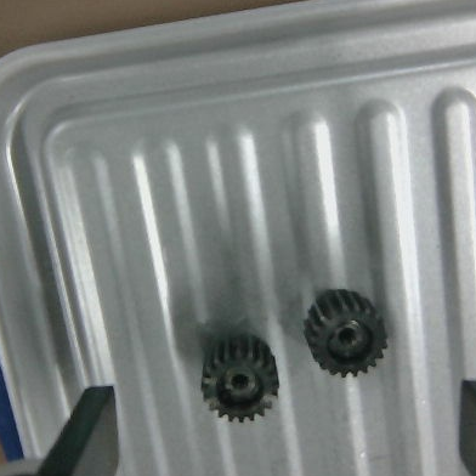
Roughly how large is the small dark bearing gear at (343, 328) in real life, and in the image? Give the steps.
Real span ≈ 2.3 cm
Edges: (328, 291), (360, 371)
Apparent span = √((360 − 328)² + (371 − 291)²) = 86 px
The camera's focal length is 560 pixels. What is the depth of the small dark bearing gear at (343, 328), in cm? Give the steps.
Distance from the camera = focal length × real span ÷ apparent span = 560 × 2.3 ÷ 86 = 15.0 cm
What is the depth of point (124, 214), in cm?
15.7
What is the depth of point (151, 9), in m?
0.148
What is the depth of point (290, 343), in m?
0.164
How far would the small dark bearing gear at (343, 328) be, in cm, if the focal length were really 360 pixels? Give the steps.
Distance from the camera = focal length × real span ÷ apparent span = 360 × 2.3 ÷ 86 = 9.6 cm
